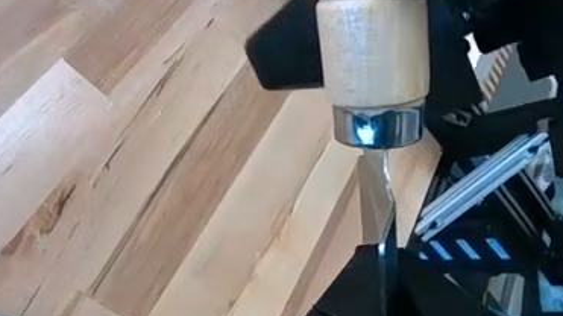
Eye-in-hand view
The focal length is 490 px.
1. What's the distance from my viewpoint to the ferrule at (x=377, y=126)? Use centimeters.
Around 7.9 centimeters.
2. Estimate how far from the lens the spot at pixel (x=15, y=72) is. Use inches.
11.3 inches from the camera.
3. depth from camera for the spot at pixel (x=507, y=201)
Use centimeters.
Approximately 55.3 centimeters.
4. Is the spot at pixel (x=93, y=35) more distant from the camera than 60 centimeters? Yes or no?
No.
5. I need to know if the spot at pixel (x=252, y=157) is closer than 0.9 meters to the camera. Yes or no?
Yes.
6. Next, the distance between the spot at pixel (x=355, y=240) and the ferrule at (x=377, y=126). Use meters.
0.357 meters or so.
